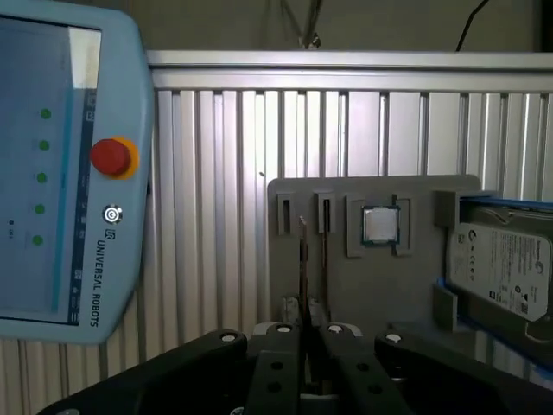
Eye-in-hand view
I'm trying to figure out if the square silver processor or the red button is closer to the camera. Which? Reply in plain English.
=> The red button.
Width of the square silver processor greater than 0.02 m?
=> yes
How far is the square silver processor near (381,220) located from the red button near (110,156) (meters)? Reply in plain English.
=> roughly 0.243 m
